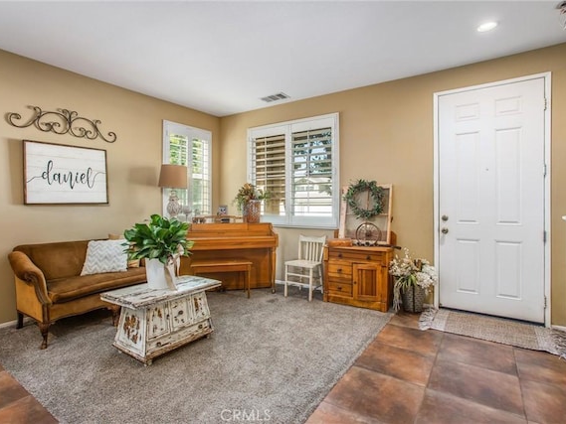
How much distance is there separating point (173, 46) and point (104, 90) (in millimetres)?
1434

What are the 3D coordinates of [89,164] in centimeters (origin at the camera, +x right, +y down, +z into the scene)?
(-231, -57, 353)

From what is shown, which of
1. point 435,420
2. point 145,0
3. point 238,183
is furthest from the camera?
point 238,183

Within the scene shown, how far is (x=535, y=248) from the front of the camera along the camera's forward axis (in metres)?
3.06

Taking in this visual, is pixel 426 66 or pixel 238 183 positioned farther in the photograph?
pixel 238 183

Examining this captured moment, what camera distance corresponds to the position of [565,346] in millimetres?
2634

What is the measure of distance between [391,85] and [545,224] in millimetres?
2213

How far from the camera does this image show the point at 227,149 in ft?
17.1

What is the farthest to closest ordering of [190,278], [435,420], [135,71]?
[135,71], [190,278], [435,420]

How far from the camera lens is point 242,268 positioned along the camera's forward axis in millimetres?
3946

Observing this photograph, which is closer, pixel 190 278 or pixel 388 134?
pixel 190 278

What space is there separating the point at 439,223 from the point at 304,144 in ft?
6.74

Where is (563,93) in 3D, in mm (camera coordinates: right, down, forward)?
(2650, -1119, 2954)

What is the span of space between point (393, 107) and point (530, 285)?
240 centimetres

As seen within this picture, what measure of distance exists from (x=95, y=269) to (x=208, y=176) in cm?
237

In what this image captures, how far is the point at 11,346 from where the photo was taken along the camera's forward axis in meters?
2.55

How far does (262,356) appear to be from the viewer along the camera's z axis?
2.40 m

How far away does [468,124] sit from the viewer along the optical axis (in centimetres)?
337

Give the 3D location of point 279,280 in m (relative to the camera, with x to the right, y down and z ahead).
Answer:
(-0.07, 1.06, 4.69)

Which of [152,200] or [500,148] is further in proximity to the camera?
[152,200]

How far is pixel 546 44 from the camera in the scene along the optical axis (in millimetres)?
2967

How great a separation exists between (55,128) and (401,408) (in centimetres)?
410

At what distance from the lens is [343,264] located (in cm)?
364
